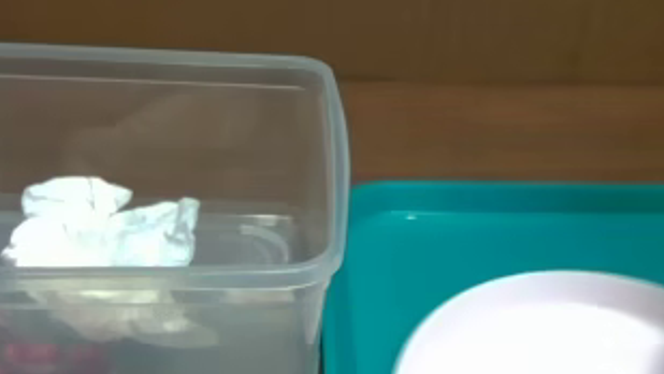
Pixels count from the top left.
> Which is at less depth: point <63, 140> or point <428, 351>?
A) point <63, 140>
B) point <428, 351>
B)
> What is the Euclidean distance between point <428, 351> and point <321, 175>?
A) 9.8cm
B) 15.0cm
A)
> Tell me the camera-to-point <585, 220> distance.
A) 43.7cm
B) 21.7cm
A)
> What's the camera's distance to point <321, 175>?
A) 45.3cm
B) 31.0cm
B)
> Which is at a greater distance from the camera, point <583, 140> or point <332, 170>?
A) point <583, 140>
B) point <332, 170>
A)
